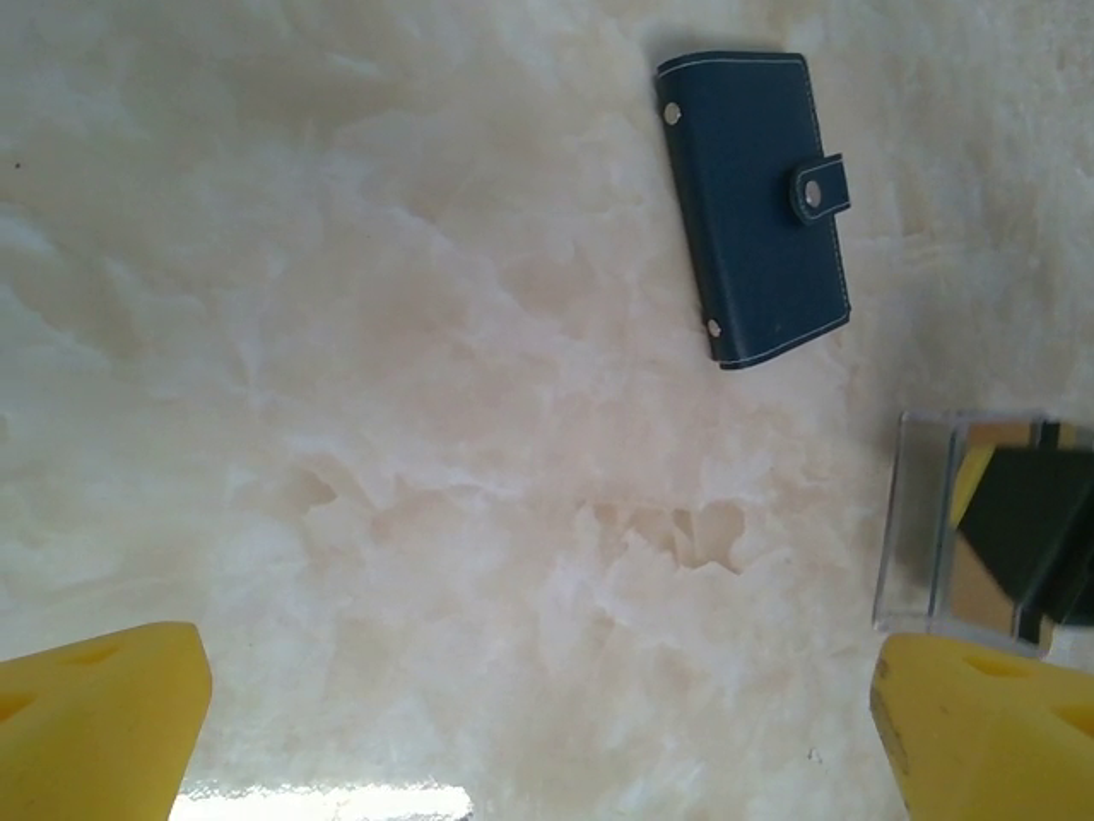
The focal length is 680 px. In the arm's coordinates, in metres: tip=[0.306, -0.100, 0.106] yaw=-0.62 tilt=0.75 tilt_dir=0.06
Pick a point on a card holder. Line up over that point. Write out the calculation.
Card holder: at (752, 206)
Where the gripper would land: (321, 544)
Error right in the image: about 0.144 m
Error up in the image: about 0.106 m
Image right, in the arm's axes = (cos(yaw), sin(yaw)) = (cos(-0.62), sin(-0.62)) = (0.814, -0.581)
Image up, in the arm's axes = (-sin(yaw), cos(yaw)) = (0.581, 0.814)
Move = error right * image right + error up * image up = 0.144 * (0.814, -0.581) + 0.106 * (0.581, 0.814) = (0.179, 0.003) m
Target = tip + move = (0.306, -0.100) + (0.179, 0.003) = (0.485, -0.097) m
Length of the move = sqrt(0.179^2 + 0.003^2) = 0.179 m
Lined up before moving (within 0.02 m)? 0.179 >= 0.02, so no
